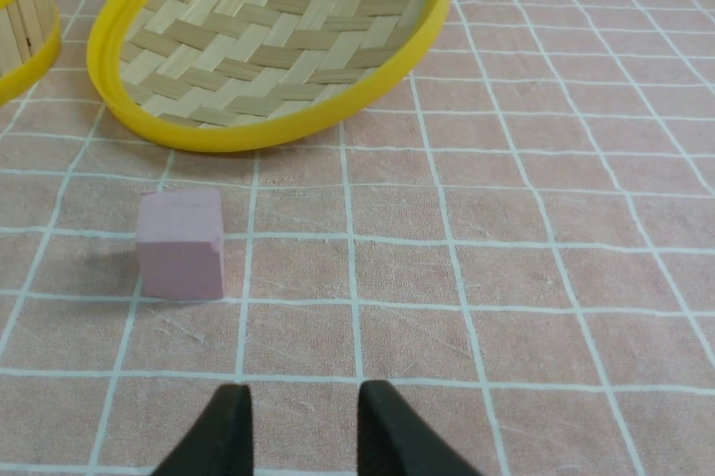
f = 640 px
Prompt: Is the pink cube's width under 2.2 cm? Write 1 for yes and 0 for no.
Response: 0

Prompt: Which is the closer of the two, the pink cube or the basket at (225, 74)?
Response: The pink cube

